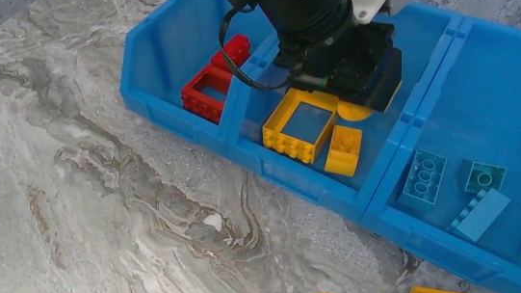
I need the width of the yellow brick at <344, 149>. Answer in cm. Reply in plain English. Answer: To grasp the yellow brick at <344, 149>, the gripper must open about 3.2 centimetres.
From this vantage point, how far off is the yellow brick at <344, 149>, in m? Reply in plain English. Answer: Looking through the camera, the yellow brick at <344, 149> is about 0.412 metres away.
